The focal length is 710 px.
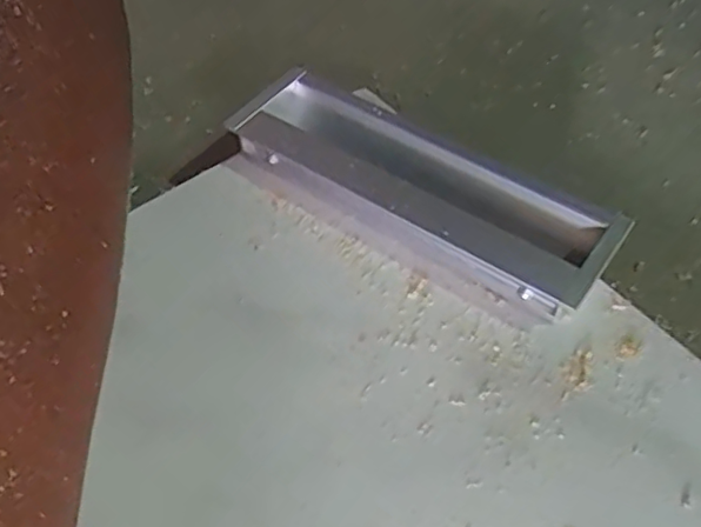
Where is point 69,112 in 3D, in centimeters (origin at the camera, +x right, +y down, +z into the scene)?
(-7.3, -3.9, 18.6)

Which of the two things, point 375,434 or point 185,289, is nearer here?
point 375,434

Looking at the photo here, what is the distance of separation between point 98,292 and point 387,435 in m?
0.083

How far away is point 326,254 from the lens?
0.223m

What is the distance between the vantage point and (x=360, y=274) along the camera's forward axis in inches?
8.54

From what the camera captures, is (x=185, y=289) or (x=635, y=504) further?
(x=185, y=289)

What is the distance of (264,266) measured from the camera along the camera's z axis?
0.222m

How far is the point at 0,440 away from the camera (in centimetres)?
13.6

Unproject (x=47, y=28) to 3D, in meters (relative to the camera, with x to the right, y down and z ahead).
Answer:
(-0.082, -0.064, 0.194)

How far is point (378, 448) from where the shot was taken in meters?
0.186

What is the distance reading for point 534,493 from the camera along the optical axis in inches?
6.95

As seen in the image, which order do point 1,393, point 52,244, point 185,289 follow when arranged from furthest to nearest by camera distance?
point 185,289
point 52,244
point 1,393

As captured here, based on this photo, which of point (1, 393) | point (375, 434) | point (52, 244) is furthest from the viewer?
point (375, 434)

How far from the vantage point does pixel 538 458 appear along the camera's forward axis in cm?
18.3

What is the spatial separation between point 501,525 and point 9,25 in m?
0.179

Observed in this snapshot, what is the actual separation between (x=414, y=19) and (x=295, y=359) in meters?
0.253

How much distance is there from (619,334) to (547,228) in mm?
37

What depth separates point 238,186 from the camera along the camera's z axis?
0.791 ft

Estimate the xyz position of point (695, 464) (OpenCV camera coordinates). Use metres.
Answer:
(0.088, 0.051, 0.182)

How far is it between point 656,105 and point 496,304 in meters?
0.167

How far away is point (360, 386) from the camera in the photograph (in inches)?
7.75

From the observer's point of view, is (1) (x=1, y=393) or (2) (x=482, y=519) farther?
(2) (x=482, y=519)

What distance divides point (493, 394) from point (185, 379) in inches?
3.31
